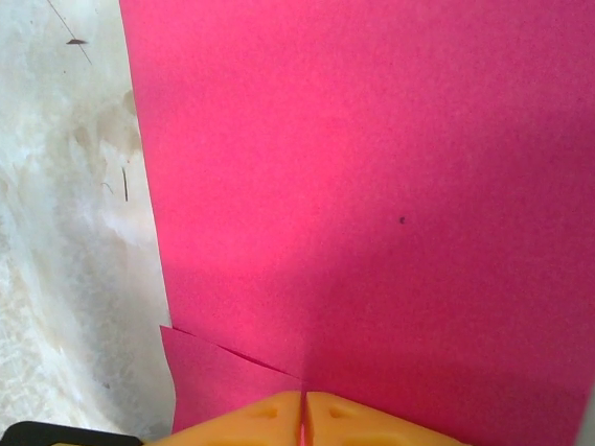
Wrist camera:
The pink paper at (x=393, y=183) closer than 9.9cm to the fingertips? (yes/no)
yes
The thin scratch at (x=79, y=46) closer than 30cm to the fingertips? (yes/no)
yes
